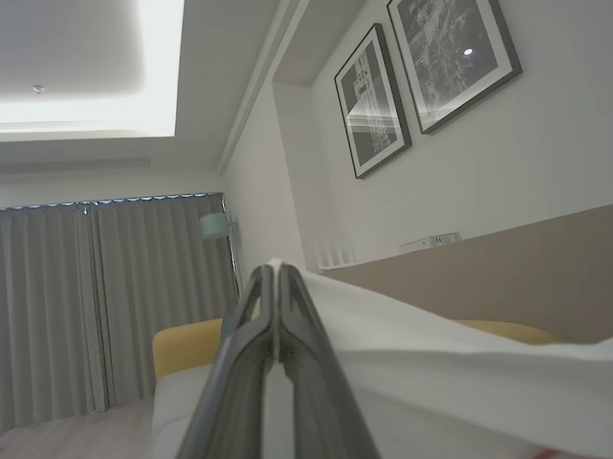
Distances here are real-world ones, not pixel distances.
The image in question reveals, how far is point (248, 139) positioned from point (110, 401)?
278.5 centimetres

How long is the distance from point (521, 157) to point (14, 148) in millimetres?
3579

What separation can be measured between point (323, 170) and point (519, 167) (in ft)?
4.096

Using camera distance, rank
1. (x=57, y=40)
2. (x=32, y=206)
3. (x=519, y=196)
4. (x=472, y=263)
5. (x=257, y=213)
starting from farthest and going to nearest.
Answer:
(x=32, y=206), (x=257, y=213), (x=57, y=40), (x=519, y=196), (x=472, y=263)

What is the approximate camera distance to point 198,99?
2652 millimetres

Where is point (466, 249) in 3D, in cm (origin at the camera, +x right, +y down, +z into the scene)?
(45.9, 5.9, 102.4)

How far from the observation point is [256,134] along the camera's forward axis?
264.6 cm

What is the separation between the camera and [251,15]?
2009 mm

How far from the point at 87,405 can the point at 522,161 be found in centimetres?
376.1

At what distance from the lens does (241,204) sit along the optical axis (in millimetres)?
3267

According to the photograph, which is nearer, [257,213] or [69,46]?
[69,46]

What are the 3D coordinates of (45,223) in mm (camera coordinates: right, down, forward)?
(-2637, -67, 3161)

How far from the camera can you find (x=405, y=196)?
1.624m

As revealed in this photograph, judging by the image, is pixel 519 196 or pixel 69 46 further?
pixel 69 46

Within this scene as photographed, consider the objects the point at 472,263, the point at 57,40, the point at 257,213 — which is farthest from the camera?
the point at 257,213

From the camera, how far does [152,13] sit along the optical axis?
193.4 cm

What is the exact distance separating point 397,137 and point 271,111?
1040mm

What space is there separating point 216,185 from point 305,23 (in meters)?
2.446

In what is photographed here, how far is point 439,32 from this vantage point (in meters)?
1.344

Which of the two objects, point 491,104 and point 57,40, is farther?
point 57,40

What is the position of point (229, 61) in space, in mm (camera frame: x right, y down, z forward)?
(-529, -1154, 2328)

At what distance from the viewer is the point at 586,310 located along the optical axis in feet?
2.477

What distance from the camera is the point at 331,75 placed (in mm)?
2120
